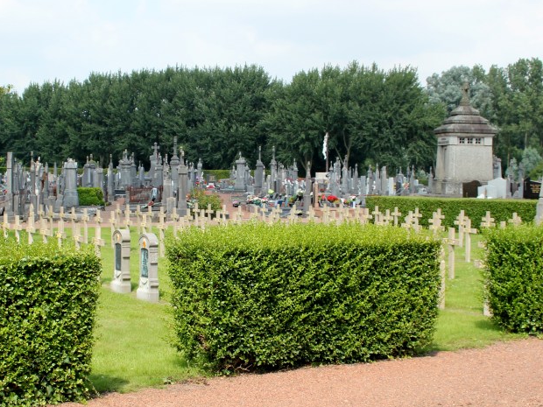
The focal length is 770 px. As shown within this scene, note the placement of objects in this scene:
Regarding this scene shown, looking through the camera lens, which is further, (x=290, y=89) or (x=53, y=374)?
(x=290, y=89)

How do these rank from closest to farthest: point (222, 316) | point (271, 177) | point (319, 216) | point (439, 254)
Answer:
point (222, 316), point (439, 254), point (319, 216), point (271, 177)

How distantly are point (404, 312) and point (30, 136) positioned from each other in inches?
2550

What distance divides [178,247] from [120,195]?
2968 cm

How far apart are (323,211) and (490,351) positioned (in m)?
14.5

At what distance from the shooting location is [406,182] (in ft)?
144

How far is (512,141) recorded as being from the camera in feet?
226

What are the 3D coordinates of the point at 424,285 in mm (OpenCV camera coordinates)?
(1576, 851, 8028)

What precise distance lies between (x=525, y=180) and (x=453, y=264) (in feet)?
54.5

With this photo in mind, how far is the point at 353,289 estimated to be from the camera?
24.9 feet

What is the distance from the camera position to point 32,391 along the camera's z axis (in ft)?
19.6

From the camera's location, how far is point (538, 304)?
922 cm

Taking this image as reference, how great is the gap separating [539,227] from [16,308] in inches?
264

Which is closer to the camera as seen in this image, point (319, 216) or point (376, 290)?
point (376, 290)

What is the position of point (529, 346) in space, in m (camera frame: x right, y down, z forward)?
(2.85, 1.58, 8.64)

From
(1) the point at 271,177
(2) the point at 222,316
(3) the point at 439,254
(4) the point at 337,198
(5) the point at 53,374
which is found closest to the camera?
(5) the point at 53,374

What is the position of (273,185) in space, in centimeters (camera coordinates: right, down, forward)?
(10, -86, 3785)

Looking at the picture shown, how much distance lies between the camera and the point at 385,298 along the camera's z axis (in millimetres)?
7749

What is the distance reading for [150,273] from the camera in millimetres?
11777

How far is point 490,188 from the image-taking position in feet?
96.9

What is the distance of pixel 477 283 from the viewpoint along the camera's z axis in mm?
13460

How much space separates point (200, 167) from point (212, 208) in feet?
63.6

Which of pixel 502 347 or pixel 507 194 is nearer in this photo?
pixel 502 347
